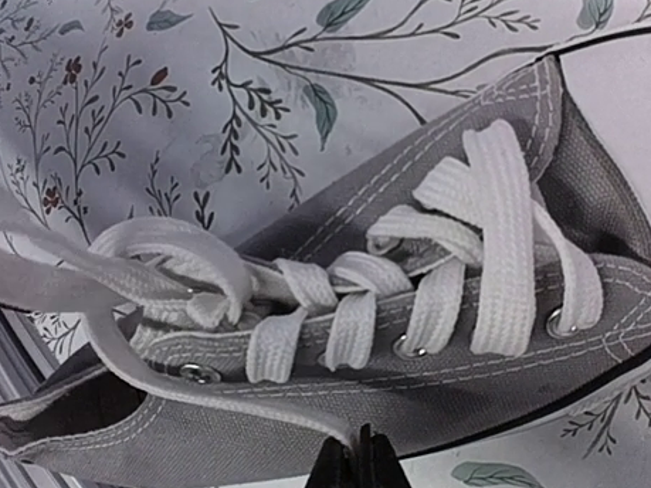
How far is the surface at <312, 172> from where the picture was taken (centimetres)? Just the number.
17.0
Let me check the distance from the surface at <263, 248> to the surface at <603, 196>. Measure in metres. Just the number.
0.083
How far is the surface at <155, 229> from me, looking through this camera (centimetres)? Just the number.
9.6
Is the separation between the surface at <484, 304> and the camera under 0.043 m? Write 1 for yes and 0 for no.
0
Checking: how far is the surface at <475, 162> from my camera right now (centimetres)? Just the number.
8.9
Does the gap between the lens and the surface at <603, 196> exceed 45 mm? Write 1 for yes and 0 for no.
1
